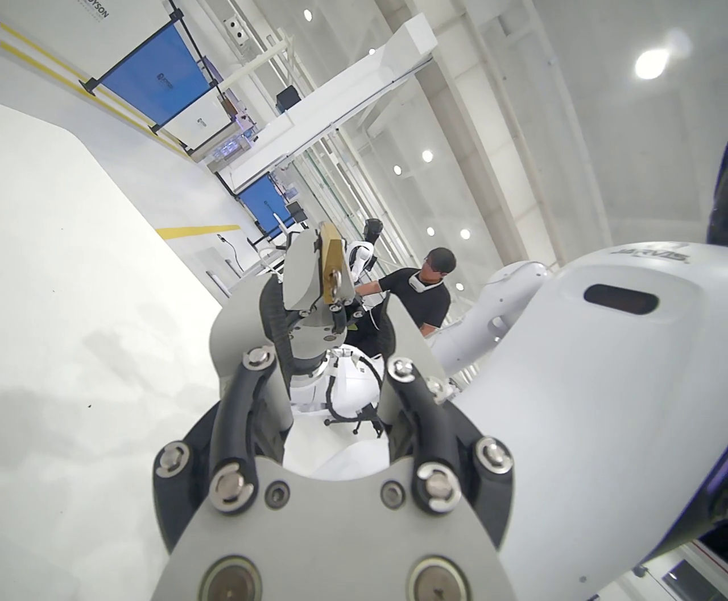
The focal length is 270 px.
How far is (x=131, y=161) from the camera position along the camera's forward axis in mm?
2296

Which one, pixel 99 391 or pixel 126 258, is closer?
pixel 99 391

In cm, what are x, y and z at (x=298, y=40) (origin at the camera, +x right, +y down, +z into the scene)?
(-94.9, -547.1, 535.6)

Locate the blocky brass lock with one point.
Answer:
(330,262)

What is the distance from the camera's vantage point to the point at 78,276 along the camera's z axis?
0.329 meters

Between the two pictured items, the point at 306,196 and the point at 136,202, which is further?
the point at 306,196

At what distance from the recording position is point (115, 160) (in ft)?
6.700

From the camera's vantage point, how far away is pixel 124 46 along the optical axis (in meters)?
2.224

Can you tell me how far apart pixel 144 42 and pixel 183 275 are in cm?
336.8

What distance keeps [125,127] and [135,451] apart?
3694 millimetres

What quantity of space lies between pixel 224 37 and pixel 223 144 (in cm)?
227.0

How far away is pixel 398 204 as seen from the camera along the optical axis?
267.54 inches

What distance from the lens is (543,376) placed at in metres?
0.273

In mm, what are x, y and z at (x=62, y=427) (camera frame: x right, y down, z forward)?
(-246, 108, 217)

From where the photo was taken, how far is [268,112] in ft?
18.647

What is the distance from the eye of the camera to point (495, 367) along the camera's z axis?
1.073ft

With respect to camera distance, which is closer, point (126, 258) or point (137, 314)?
point (137, 314)

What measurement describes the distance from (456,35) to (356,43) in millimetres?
1975
